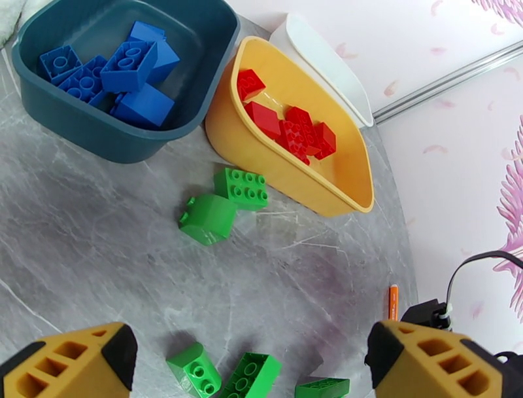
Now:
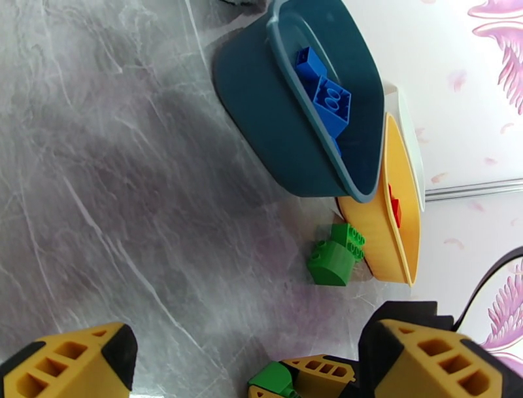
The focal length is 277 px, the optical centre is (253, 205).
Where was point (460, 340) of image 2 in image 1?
on the gripper
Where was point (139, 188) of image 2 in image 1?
out of view
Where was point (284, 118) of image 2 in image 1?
[52, 107]
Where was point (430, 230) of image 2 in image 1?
[404, 146]
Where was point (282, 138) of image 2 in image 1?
[66, 122]
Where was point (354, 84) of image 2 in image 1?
[210, 28]
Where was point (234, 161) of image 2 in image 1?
[54, 160]
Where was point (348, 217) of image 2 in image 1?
[232, 160]
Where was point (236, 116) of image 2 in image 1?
[42, 123]
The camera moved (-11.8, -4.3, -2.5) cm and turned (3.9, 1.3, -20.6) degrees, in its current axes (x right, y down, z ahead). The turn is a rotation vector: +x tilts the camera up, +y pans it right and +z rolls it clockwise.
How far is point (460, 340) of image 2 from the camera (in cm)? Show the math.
In image 1: it moves with the camera, so can't triangulate
Estimated depth ≈ 5.9 cm
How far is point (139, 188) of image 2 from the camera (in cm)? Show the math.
In image 1: out of view, so can't triangulate
Estimated depth ≈ 13.1 cm
